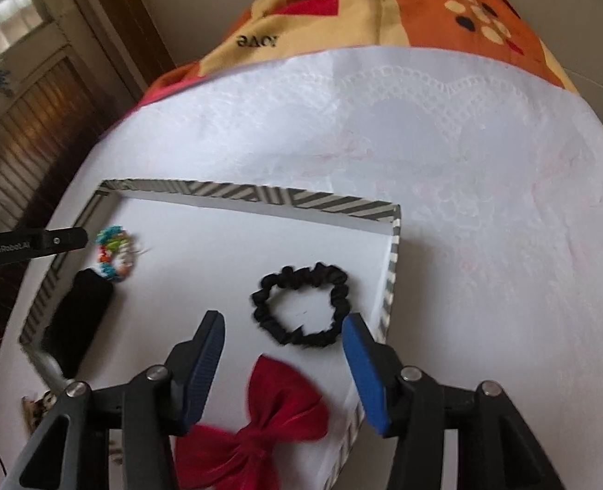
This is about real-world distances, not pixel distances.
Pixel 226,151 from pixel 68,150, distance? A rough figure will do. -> approx 44 centimeters
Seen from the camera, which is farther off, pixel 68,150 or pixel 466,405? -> Pixel 68,150 sits farther back.
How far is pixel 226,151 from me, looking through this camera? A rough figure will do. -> I'd estimate 26 centimeters.
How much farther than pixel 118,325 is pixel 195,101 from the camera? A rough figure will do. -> Looks like 8 centimeters.
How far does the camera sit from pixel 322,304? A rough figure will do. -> Looks like 19 centimeters.
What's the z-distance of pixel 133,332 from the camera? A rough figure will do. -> Maybe 20 centimeters.
